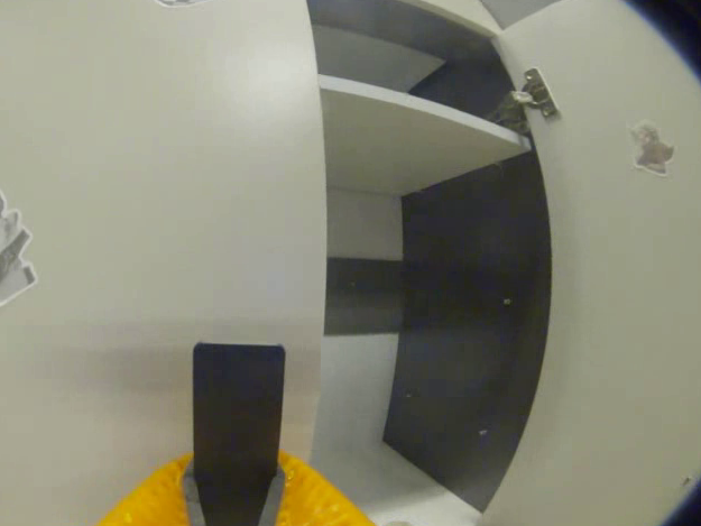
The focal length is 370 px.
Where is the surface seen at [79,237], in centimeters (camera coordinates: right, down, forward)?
(-11.7, -1.5, 12.4)

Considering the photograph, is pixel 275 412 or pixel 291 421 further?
pixel 291 421

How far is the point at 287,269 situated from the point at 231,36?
16.0 centimetres

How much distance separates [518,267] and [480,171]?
129 millimetres

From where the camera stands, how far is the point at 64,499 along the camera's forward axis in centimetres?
10.3

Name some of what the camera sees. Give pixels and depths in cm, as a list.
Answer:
- pale shelf (399, 135): 31.6 cm

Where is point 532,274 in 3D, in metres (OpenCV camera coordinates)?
(0.185, 0.009, 0.326)

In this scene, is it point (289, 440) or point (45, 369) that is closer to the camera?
point (45, 369)

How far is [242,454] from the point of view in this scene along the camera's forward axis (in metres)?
0.10

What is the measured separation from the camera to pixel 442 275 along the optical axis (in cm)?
46.0

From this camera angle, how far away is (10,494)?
86 mm

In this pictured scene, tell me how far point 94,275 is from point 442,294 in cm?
40.7

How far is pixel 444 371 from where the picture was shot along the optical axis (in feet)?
1.45

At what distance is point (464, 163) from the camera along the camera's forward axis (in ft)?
1.24

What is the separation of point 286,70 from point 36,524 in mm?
342

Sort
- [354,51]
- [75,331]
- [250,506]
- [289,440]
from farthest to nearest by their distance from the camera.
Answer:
[354,51] → [289,440] → [75,331] → [250,506]

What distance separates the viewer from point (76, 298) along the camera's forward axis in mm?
122

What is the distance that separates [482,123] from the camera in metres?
0.29
